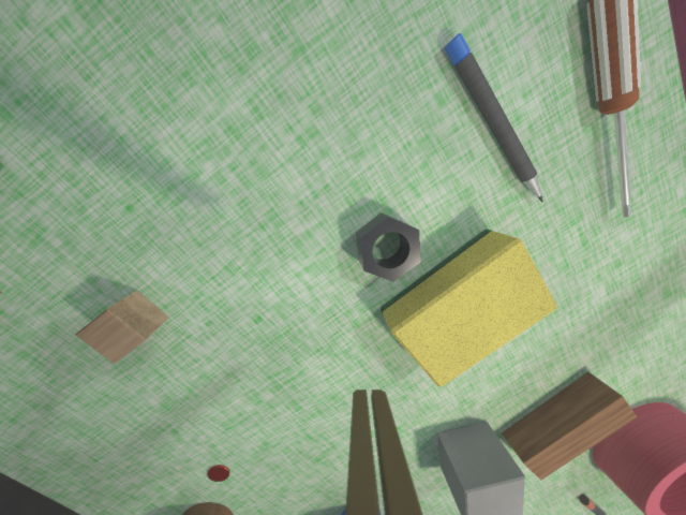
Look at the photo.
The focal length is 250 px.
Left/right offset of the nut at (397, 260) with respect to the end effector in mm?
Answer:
28 to the right
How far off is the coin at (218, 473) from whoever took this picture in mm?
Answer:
233
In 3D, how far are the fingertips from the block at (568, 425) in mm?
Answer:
256
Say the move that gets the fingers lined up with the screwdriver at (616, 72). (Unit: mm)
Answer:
153 to the right and 133 up
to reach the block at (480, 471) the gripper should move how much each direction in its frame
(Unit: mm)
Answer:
105 to the right, 159 down and 78 forward
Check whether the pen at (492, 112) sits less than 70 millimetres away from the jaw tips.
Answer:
Nope.
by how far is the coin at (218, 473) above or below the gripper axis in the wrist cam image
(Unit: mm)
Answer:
185 down
